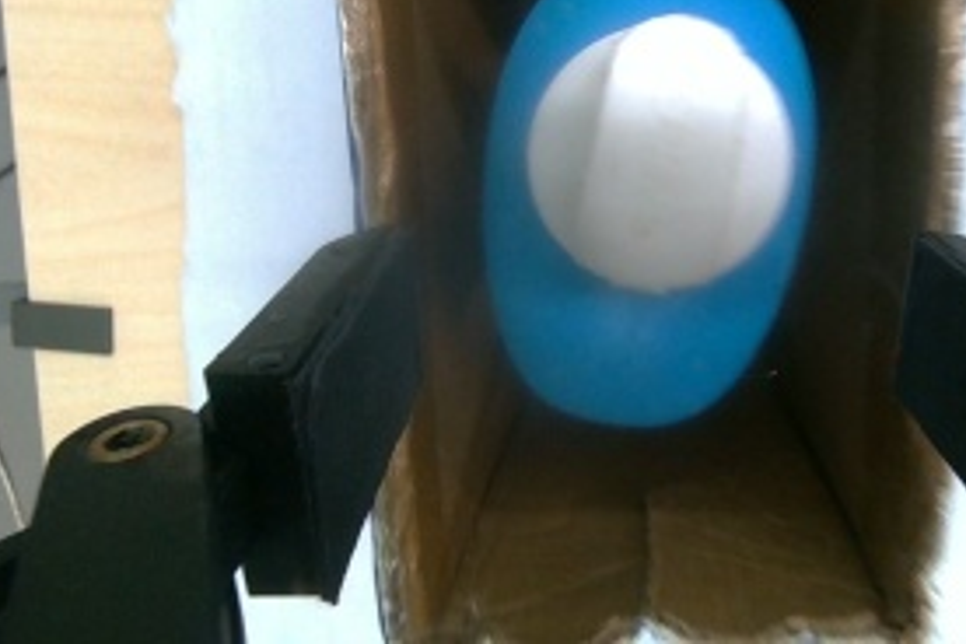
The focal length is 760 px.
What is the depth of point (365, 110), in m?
0.127
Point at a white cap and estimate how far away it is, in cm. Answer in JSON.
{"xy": [659, 131], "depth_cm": 8.8}
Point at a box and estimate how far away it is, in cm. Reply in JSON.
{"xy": [736, 526], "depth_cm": 16.4}
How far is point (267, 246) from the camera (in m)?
0.303
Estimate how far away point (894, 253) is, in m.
0.128
